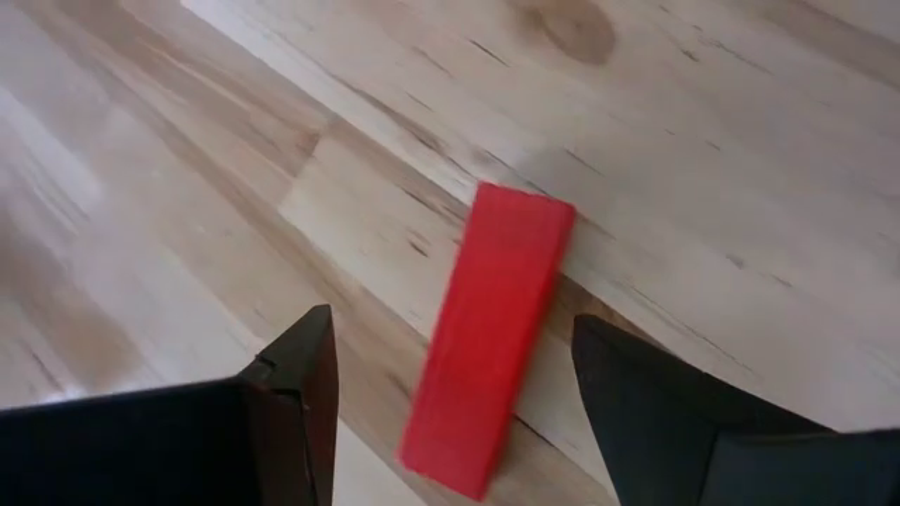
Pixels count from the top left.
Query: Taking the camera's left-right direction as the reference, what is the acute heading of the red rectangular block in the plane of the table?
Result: About 72 degrees
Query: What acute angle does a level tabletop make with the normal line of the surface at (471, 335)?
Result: About 87 degrees
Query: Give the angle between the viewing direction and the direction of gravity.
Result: About 20 degrees
